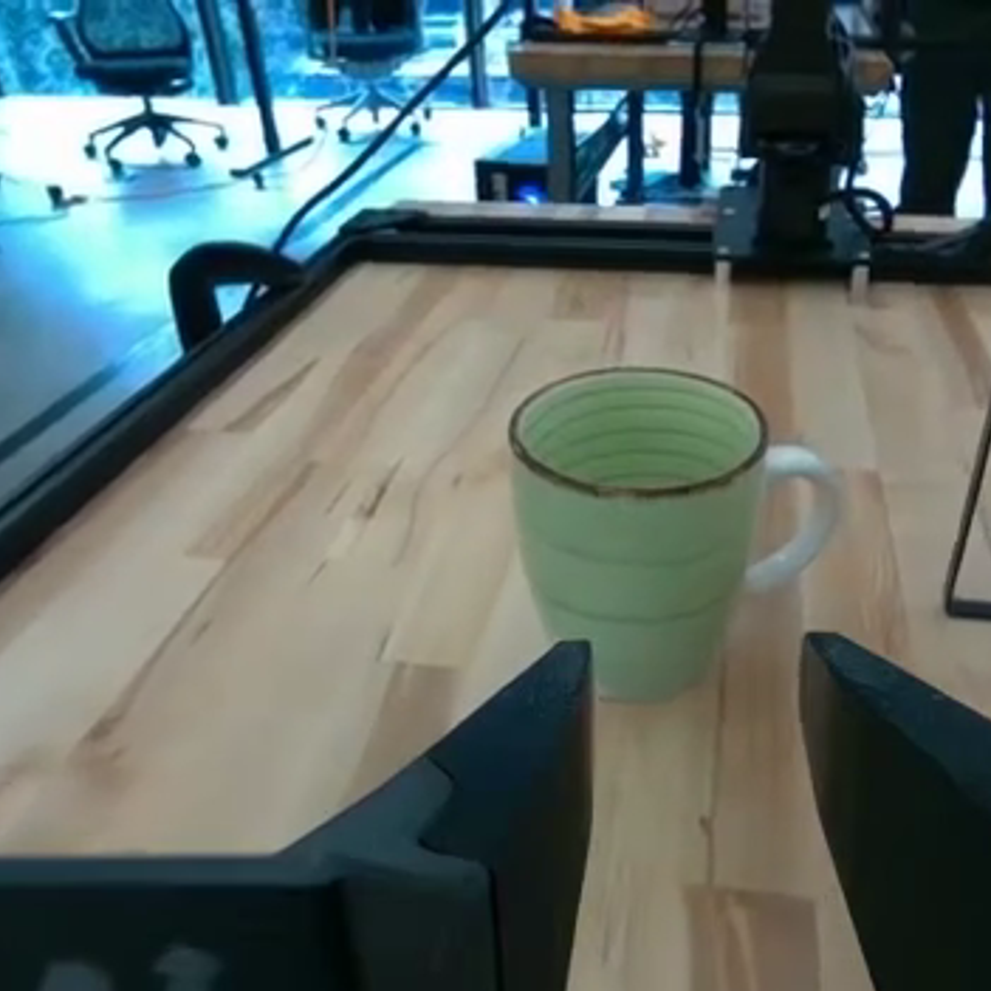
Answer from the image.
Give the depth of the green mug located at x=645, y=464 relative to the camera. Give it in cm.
Approximately 34.4 cm.
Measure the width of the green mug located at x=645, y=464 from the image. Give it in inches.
Approximately 3.9 in.
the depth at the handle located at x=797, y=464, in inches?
Approximately 13.2 in.
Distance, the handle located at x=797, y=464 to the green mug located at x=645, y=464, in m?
Approximately 0.056 m.
